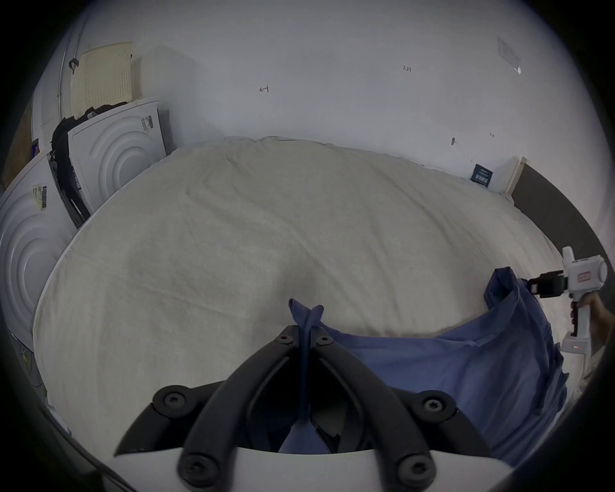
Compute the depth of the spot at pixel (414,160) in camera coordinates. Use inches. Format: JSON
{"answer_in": 30.2}
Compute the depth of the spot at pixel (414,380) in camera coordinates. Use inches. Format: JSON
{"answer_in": 5.4}
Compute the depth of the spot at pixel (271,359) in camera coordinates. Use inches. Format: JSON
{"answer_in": 2.8}
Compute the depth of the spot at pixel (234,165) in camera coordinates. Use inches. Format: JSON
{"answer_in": 18.1}
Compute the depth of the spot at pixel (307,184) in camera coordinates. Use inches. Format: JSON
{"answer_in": 15.5}
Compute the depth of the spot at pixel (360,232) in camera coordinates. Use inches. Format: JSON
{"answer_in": 11.4}
